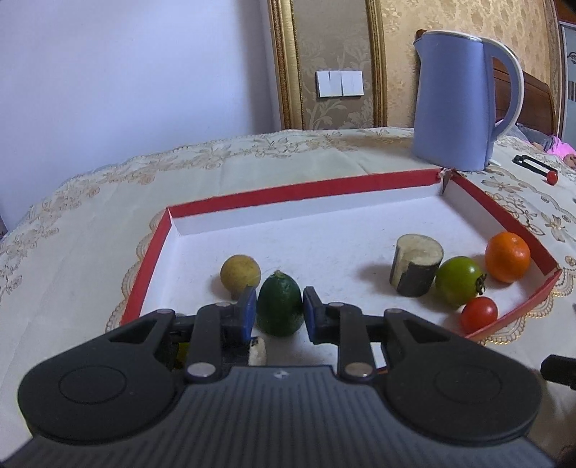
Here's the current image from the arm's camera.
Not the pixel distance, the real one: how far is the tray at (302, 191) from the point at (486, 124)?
33.6 cm

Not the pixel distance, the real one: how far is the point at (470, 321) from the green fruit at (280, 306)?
11.7 cm

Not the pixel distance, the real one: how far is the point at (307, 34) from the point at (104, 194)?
71.9 cm

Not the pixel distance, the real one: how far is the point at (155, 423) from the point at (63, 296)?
24.6 cm

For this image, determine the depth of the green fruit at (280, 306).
13.8 cm

